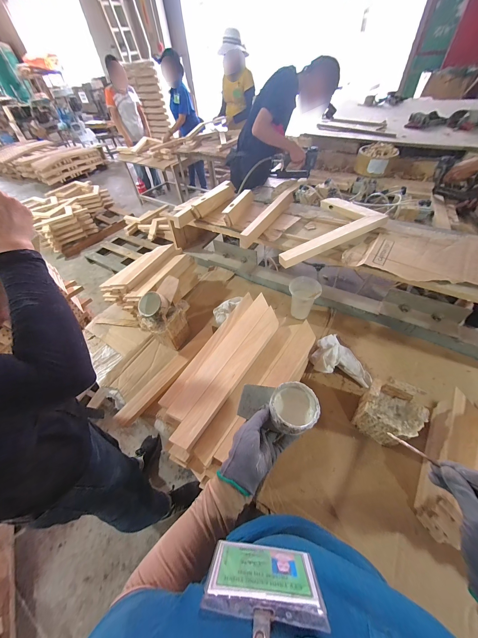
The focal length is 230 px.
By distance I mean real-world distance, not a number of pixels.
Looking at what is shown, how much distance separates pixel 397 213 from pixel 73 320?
1508 mm

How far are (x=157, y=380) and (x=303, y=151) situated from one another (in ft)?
5.292

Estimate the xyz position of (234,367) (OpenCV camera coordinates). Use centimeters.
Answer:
(-1.2, 12.4, 57.2)

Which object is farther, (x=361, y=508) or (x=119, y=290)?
(x=119, y=290)

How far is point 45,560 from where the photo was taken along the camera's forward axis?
1072 mm

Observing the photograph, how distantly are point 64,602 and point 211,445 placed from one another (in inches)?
52.80

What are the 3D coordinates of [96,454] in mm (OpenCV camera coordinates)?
(-351, 334, 558)

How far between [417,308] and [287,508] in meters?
0.779

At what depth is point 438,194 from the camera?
1274 millimetres

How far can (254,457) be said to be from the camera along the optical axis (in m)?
0.353

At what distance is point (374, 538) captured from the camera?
1.705 feet

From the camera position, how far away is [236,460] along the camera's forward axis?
1.128ft

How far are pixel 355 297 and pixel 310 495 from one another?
70.6 centimetres

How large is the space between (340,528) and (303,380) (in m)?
0.368

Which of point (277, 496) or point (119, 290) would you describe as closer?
point (277, 496)

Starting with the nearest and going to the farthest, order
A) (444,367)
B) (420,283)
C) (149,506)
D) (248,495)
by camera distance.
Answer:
(248,495) < (420,283) < (444,367) < (149,506)

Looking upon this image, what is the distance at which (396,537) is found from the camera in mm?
519

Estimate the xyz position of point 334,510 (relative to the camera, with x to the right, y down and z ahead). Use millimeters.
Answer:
(230, 463, 547)

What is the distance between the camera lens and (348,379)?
0.751 m

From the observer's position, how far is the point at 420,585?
0.483 meters

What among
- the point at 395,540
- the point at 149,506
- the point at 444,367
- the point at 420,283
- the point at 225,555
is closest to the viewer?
the point at 225,555

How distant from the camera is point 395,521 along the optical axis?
0.534 metres

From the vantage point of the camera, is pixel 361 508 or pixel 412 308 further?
pixel 412 308
